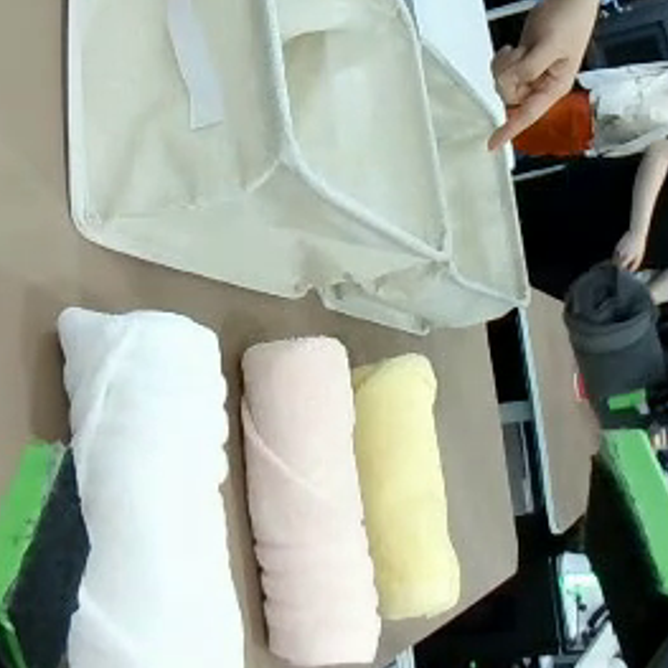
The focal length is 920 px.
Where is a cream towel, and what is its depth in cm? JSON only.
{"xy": [306, 499], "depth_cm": 55.2}
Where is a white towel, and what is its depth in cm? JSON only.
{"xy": [151, 524], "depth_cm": 38.8}
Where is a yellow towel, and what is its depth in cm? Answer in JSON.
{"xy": [402, 481], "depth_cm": 69.5}
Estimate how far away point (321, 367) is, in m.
0.587
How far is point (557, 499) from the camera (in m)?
2.034
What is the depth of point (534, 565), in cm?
188.6
